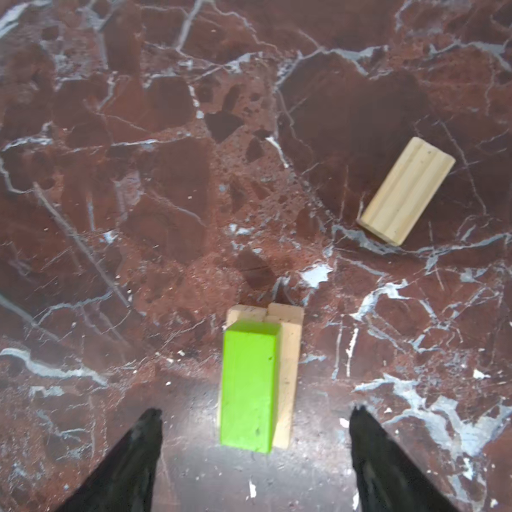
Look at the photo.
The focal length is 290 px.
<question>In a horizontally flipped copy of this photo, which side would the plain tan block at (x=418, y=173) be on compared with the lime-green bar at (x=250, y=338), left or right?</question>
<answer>left</answer>
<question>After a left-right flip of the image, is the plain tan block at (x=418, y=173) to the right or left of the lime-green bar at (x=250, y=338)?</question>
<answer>left</answer>
